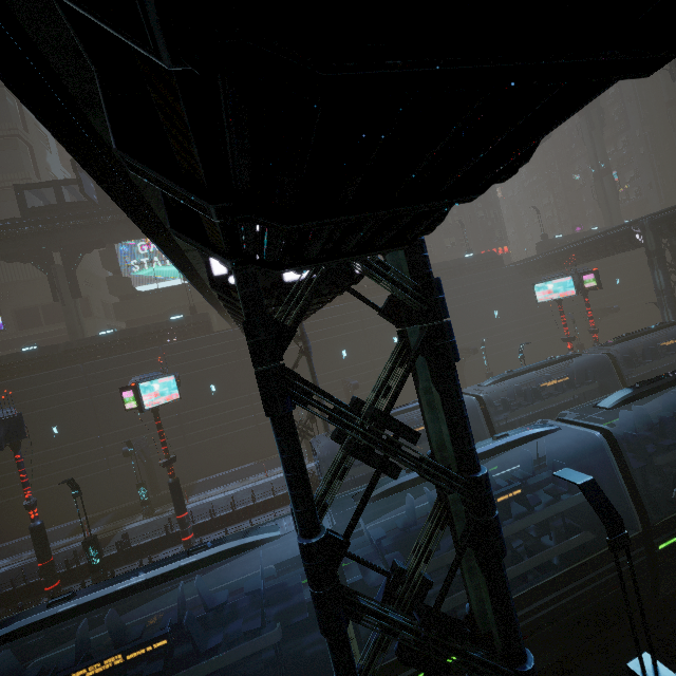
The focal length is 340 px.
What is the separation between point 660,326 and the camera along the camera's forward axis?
19.9 m

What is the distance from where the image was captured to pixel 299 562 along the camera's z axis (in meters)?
15.9

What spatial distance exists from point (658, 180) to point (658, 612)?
72320mm

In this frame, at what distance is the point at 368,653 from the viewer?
5715 millimetres

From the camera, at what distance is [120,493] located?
2775 centimetres

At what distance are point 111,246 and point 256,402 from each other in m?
26.4

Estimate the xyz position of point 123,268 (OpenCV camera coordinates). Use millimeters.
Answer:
(-24086, -7753, 37875)

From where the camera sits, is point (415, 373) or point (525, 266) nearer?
point (415, 373)

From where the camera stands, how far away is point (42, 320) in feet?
131

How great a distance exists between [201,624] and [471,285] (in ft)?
116

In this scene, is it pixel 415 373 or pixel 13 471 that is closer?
pixel 415 373

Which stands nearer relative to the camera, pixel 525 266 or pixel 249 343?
pixel 249 343

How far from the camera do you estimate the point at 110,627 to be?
7.58 meters

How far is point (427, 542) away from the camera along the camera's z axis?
6.03 metres

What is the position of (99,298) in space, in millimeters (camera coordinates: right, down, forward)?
(-30896, -5138, 43844)

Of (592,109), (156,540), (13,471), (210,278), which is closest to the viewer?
(210,278)

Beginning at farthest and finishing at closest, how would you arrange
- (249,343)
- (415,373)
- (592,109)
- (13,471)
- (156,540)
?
(592,109)
(13,471)
(156,540)
(415,373)
(249,343)

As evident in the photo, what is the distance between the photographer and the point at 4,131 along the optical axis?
131 feet

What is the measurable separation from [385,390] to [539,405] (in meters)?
14.3

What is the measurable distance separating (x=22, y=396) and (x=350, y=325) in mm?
27138

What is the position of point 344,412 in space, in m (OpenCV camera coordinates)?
(0.09, 1.03, 4.67)

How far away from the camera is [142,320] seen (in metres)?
39.5

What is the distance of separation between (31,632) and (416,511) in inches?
358
